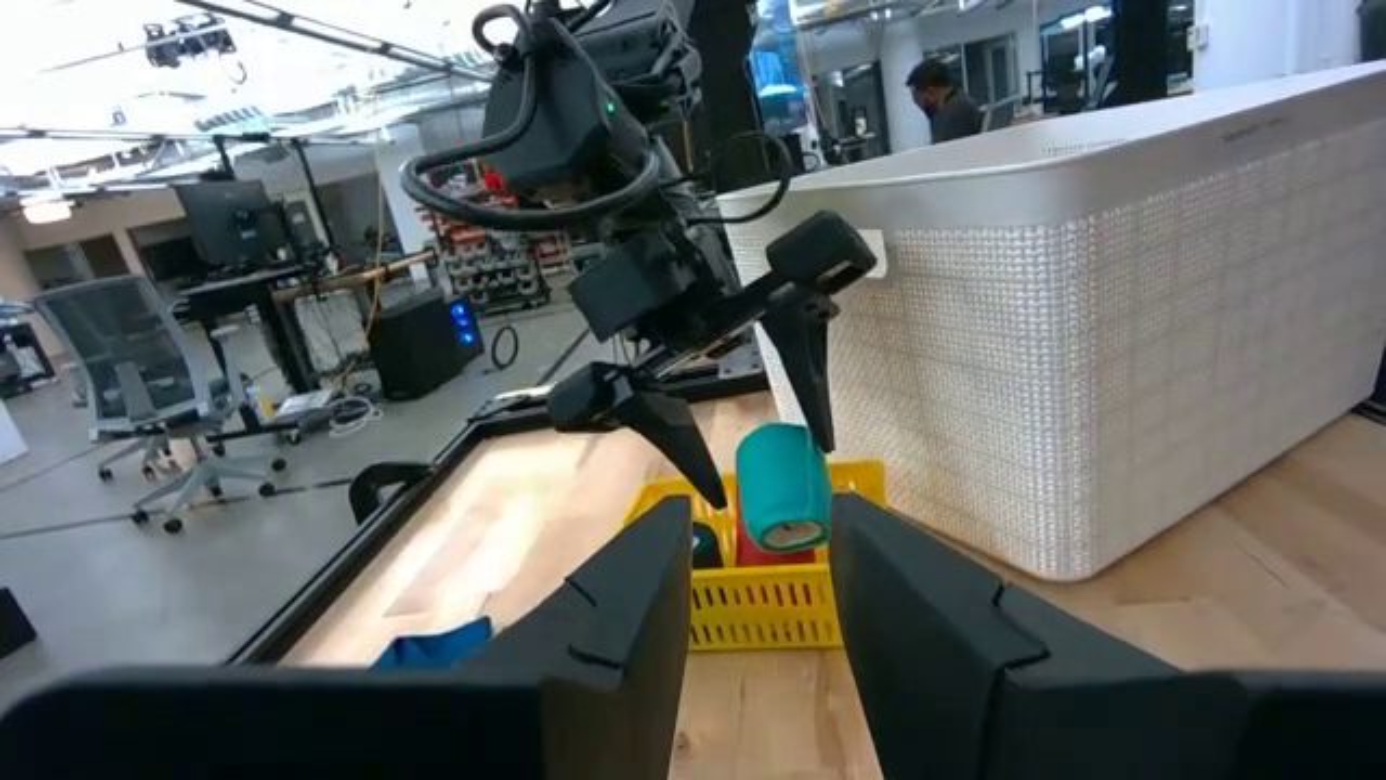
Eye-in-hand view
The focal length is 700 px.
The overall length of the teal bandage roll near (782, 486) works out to 7 cm.
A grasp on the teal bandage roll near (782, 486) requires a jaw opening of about 5 cm.
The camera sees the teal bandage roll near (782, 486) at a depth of 35 cm.
